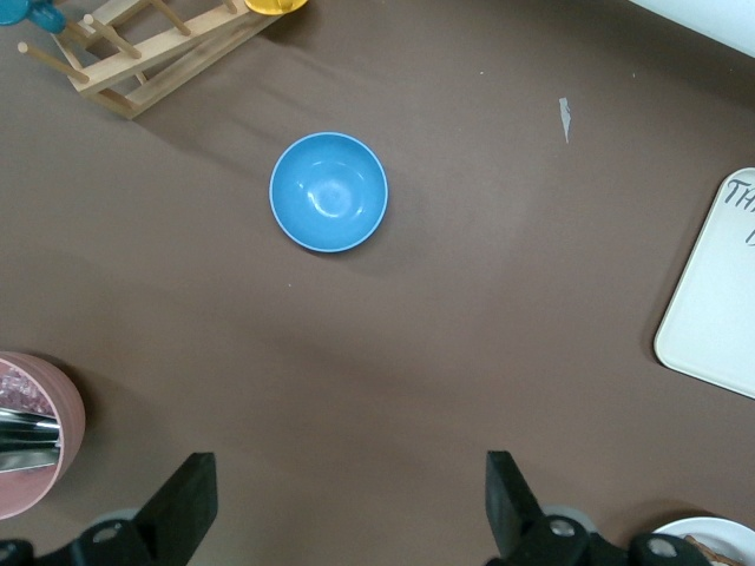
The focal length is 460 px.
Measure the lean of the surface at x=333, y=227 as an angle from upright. 75 degrees
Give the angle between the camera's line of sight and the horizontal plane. 85 degrees
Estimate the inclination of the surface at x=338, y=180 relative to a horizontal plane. 10 degrees
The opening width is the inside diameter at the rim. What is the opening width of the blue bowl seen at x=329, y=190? 12.4 cm
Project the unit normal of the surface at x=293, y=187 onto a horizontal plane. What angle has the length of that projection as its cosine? 56 degrees
